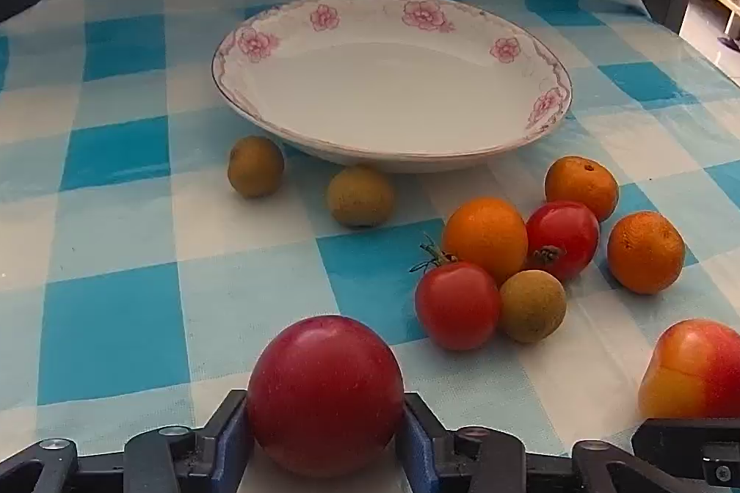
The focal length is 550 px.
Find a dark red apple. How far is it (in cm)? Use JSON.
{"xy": [324, 392], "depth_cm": 12.5}
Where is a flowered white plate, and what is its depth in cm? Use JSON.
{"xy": [543, 110], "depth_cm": 24.8}
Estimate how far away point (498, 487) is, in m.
0.084
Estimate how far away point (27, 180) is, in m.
0.242
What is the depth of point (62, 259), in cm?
21.0
